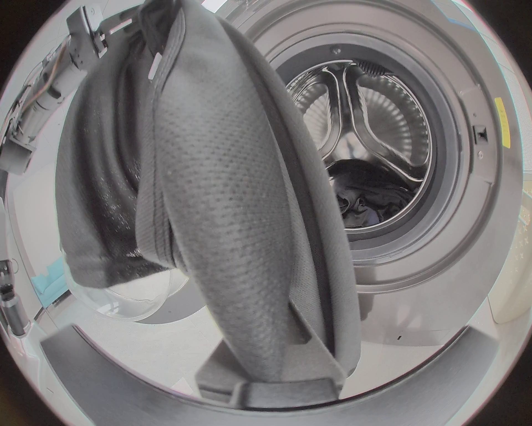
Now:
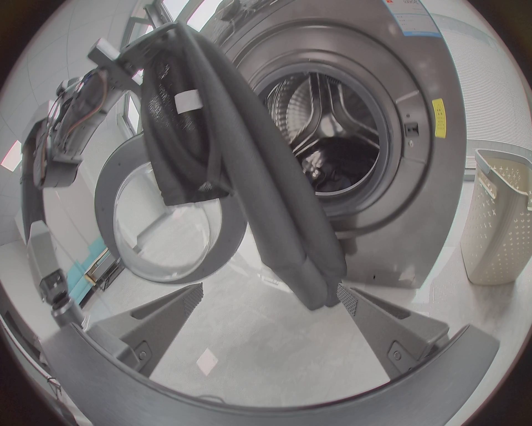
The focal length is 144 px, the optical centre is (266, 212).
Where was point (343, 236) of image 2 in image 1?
[372, 290]
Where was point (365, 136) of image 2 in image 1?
[388, 159]
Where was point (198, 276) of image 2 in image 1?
[160, 320]
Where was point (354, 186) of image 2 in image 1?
[392, 219]
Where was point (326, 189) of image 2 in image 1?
[347, 223]
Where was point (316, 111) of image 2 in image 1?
[335, 128]
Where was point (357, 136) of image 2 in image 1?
[379, 159]
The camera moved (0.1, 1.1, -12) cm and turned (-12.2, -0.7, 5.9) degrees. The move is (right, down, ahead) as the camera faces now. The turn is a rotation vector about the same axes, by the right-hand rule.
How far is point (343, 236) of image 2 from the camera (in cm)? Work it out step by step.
Match in image 1: (372, 290)
Lens distortion: too large to triangulate
Depth ≈ 33.1 cm
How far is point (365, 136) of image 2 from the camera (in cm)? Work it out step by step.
Match in image 1: (388, 159)
Lens distortion: too large to triangulate
Depth ≈ 38.4 cm
